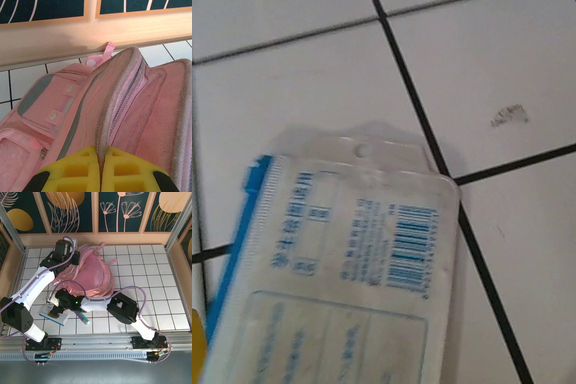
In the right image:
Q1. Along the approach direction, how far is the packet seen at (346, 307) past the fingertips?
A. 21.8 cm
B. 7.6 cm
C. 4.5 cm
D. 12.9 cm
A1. C.

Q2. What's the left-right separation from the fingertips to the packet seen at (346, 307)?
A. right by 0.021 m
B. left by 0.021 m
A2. B.

